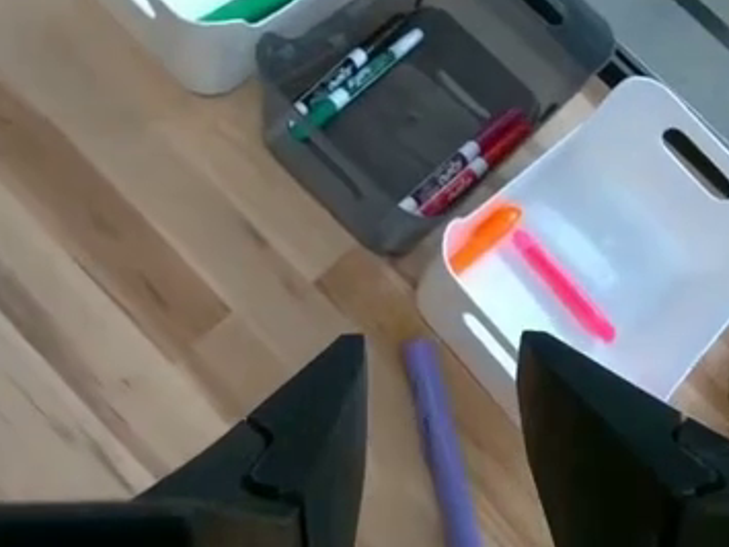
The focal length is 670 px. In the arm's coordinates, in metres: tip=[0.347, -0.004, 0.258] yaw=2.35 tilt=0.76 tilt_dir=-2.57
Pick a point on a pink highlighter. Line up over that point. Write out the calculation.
Pink highlighter: pixel (555, 286)
Where the gripper would land: (307, 463)
Offset right in the image ≈ 0.150 m
Offset up in the image ≈ 0.108 m
Image right, in the arm's axes = (cos(yaw), sin(yaw)) = (cos(2.35), sin(2.35)) = (-0.703, 0.711)
Image up, in the arm's axes = (-sin(yaw), cos(yaw)) = (-0.711, -0.703)
Move = offset right · image right + offset up · image up = 0.150 · (-0.703, 0.711) + 0.108 · (-0.711, -0.703) = (-0.182, 0.031) m
Goal = tip + move = (0.347, -0.004) + (-0.182, 0.031) = (0.165, 0.027) m
Length of the move = √((-0.182)² + 0.031²) = 0.185 m
Already lined up (within 0.02 m)? 0.185 ≥ 0.02, so no
